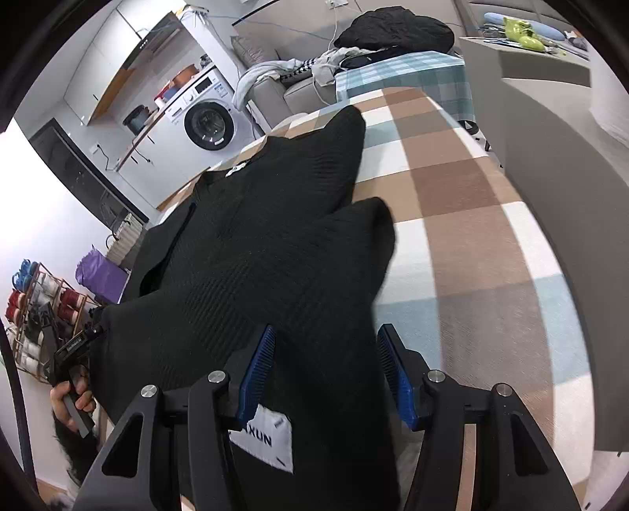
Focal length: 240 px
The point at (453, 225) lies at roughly 16.2cm from the camera.
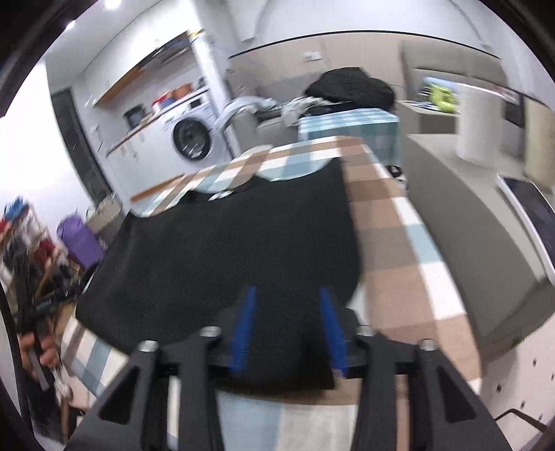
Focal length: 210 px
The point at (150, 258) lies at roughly 34.4cm from the camera.
